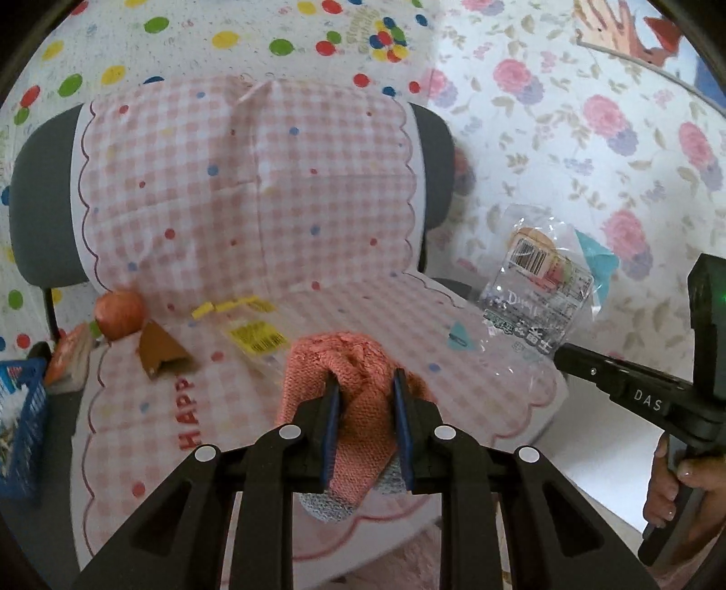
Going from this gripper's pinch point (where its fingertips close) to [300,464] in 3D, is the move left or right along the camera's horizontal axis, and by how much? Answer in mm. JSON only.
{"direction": "left", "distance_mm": 18}

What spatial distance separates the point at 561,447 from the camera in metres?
0.548

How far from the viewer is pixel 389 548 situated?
155mm

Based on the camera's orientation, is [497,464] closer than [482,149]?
Yes

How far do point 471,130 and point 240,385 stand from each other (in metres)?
0.773

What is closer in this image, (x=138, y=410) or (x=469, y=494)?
(x=469, y=494)

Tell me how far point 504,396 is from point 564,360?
0.132 metres

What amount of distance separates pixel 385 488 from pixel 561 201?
0.673 meters

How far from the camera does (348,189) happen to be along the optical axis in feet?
1.366

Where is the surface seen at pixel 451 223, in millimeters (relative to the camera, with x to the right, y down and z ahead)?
(243, -246, 748)

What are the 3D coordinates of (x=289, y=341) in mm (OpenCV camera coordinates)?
(-83, 34, 297)

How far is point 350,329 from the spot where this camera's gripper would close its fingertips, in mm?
232

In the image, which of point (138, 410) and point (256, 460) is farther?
point (138, 410)

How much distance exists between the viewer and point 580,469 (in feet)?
1.595

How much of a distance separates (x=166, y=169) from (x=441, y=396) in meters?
0.427

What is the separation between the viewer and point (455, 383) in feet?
0.981

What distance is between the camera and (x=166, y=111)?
22.6 cm

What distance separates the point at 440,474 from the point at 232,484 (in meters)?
0.058

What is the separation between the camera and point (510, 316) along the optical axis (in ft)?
0.663

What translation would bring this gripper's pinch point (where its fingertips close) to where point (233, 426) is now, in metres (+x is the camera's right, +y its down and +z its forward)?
(-0.112, 0.064, 0.074)

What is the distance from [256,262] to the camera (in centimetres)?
39.8

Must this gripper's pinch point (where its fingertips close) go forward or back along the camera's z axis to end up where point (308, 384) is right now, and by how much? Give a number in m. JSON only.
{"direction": "back", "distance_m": 0.019}

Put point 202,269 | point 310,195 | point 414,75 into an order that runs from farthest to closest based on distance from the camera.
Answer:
point 414,75 > point 310,195 > point 202,269

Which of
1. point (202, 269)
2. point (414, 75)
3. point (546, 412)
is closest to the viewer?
point (546, 412)

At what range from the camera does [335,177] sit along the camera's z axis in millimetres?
395

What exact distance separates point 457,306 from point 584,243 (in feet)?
1.002

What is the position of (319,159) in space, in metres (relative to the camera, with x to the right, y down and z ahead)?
(-0.069, -0.225, 0.373)
